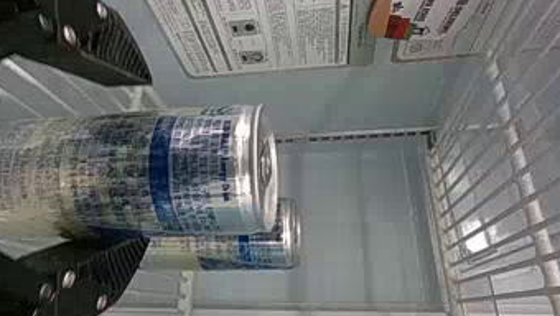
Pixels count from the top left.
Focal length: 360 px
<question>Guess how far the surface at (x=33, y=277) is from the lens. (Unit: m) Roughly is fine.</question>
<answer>I'd estimate 0.11 metres.</answer>
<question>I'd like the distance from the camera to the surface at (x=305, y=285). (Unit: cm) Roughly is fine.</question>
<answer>40 centimetres or so.</answer>
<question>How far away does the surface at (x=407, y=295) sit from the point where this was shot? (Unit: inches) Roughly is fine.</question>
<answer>It's roughly 15 inches from the lens.</answer>
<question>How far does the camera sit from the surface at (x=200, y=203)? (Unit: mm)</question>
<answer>It's 125 millimetres away.</answer>
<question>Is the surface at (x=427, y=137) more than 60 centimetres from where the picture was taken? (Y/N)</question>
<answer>N</answer>
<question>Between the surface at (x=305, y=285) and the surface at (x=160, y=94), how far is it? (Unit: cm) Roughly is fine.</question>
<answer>About 26 centimetres, straight-line.</answer>
